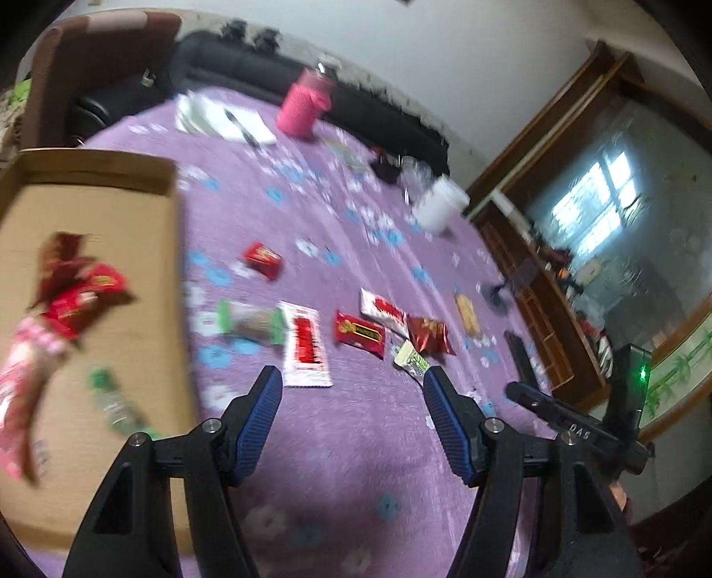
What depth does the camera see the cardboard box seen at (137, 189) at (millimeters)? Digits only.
192
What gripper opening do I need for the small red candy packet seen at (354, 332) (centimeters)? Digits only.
3
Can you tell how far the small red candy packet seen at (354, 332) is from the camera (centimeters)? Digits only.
25
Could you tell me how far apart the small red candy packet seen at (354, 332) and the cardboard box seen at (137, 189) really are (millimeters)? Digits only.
262
